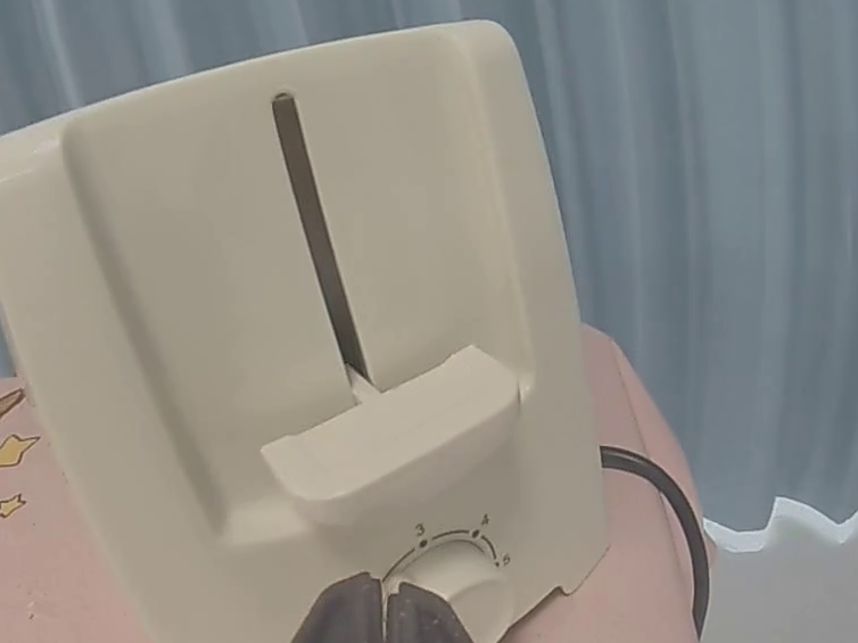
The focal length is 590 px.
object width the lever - 2.2 cm
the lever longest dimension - 4.8 cm
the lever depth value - 10.6 cm
